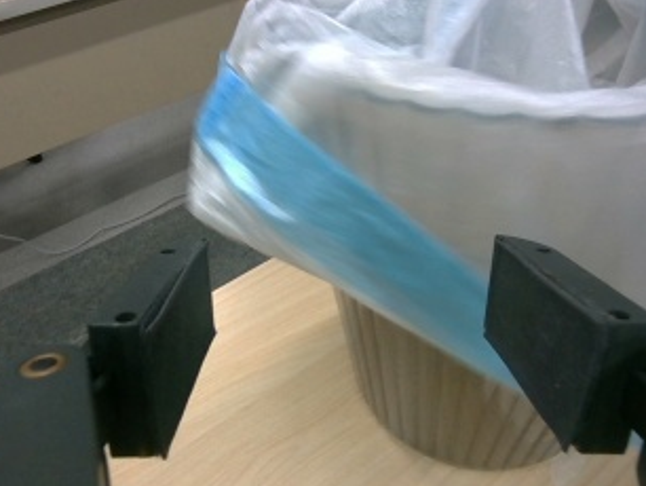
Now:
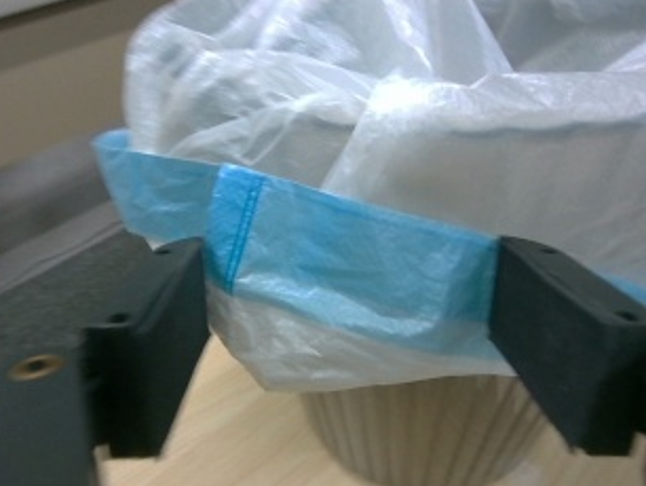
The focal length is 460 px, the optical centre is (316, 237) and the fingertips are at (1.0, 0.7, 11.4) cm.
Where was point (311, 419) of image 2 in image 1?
[362, 388]
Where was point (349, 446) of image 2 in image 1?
[398, 417]
